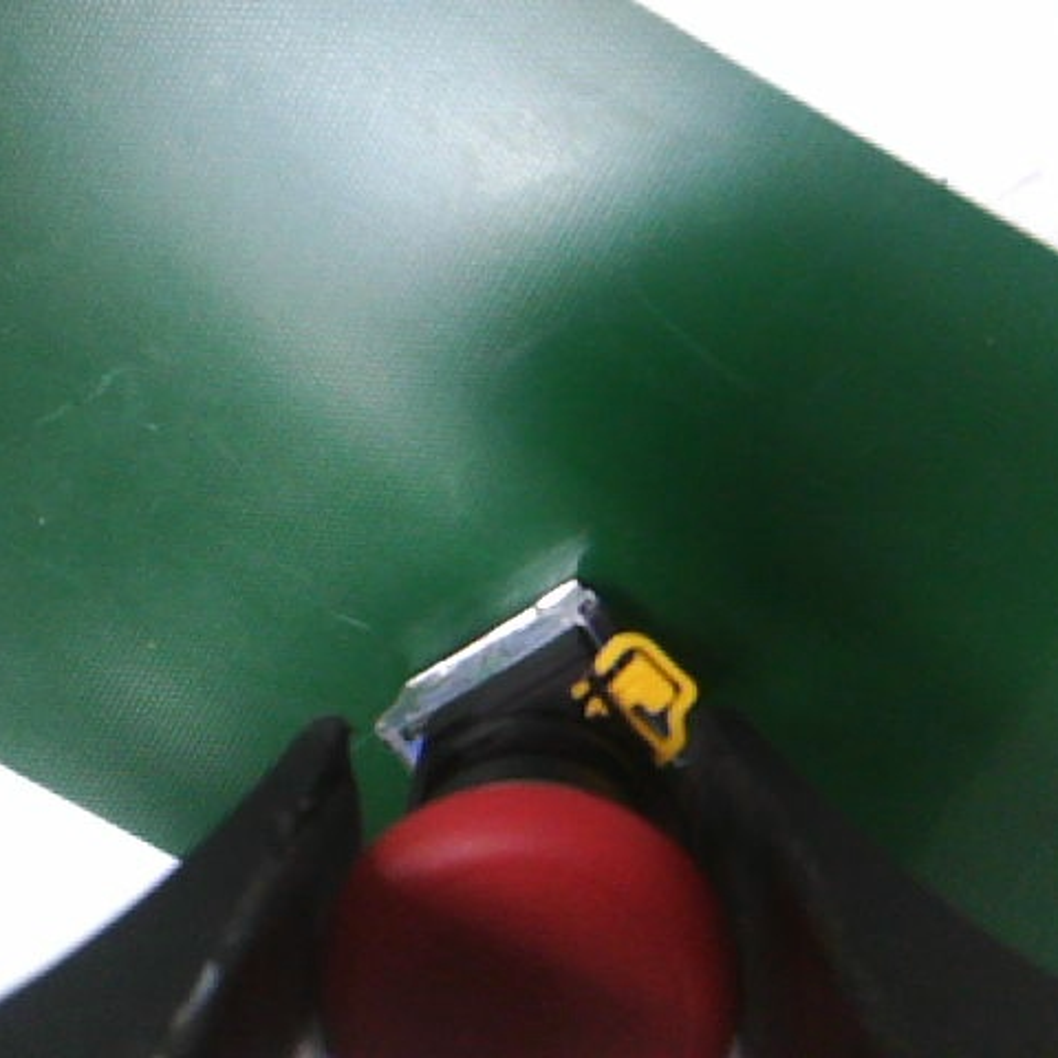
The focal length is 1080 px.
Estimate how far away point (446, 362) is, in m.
0.161
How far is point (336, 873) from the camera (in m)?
0.098
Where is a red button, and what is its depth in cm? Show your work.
Position in the image: (521, 920)
Opposite edges: (336, 920), (721, 920)
Span in the image = 721 − 336 = 385 px
Actual span ≈ 3.3 cm
Depth = focal length × actual span / span in the image = 1080 × 3.3 / 385 = 9.3 cm
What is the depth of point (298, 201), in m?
0.158
